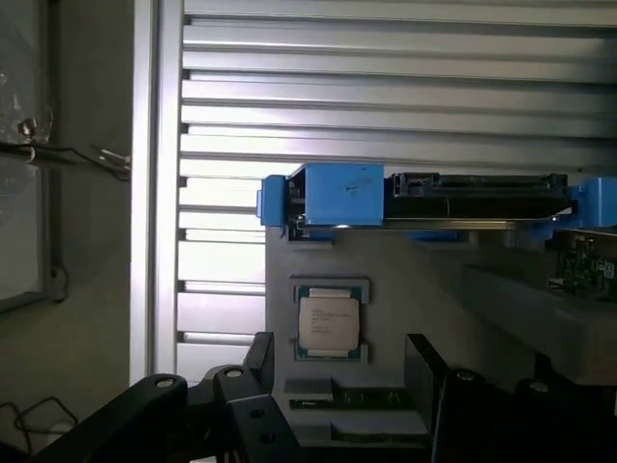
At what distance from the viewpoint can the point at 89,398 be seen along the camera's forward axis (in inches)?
45.05

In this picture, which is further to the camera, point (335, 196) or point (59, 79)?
point (59, 79)

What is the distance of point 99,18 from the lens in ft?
3.43

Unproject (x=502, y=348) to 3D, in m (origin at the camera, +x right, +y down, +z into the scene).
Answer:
(0.144, 0.083, 0.278)

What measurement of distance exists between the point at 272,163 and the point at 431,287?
150 millimetres

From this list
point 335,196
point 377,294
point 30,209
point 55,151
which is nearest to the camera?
point 335,196

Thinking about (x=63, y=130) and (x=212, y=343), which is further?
(x=63, y=130)

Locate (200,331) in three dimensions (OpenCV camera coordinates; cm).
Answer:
(-8.3, 7.4, 29.3)

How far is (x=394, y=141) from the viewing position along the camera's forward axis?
28.4 centimetres

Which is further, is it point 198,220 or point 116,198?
point 116,198

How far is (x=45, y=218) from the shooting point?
3.404ft

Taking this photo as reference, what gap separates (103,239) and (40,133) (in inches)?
12.72

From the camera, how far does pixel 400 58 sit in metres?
0.28

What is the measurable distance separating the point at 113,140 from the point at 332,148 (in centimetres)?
98.4

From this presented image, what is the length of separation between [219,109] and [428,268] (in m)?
0.20

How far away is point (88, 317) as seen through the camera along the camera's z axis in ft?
3.70

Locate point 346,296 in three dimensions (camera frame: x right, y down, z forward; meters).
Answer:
(0.028, 0.043, 0.271)

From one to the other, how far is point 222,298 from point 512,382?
22.5 centimetres

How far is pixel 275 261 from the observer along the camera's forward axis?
0.922 ft

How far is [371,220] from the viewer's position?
0.406 feet

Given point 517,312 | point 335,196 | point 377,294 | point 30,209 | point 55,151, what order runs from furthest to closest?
point 30,209 > point 55,151 > point 377,294 > point 517,312 > point 335,196

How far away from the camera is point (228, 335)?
0.961 ft

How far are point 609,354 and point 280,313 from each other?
0.638 ft
